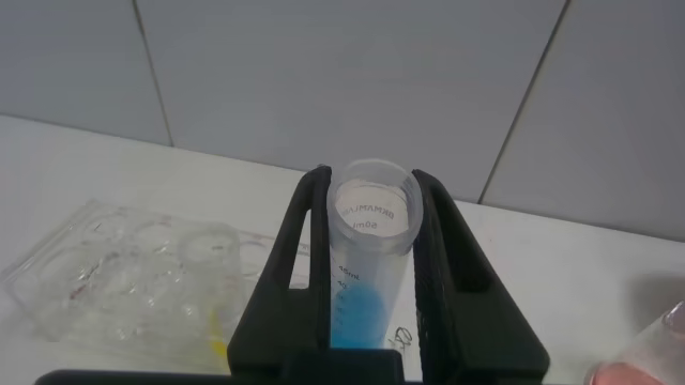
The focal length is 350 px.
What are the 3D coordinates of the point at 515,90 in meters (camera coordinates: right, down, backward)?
(0.167, -0.101, -0.329)

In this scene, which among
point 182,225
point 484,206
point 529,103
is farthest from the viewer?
point 484,206

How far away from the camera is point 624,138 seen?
333 mm

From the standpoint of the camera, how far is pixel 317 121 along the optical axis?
392 mm

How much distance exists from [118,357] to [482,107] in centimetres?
37.8

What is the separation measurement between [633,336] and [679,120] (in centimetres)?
19.9

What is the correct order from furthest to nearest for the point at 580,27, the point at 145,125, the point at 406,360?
the point at 145,125, the point at 580,27, the point at 406,360

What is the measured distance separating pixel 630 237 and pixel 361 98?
342mm

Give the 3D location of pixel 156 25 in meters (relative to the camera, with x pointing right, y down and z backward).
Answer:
(-0.192, -0.179, -0.361)

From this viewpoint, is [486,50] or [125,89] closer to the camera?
[486,50]

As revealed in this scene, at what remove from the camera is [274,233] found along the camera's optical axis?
1.165ft

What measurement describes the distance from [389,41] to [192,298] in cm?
28.2

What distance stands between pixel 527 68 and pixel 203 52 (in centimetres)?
32.3

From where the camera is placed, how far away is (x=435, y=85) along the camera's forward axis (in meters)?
0.341

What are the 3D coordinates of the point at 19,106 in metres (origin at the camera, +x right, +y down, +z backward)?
(-0.436, -0.123, -0.468)

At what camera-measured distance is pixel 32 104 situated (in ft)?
1.513

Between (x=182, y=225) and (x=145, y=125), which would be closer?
(x=182, y=225)

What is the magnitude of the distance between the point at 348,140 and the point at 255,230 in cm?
14.5

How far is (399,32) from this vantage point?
1.042 ft

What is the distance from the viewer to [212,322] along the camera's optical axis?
0.255m

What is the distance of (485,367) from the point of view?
0.063m

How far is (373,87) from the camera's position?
0.355 meters
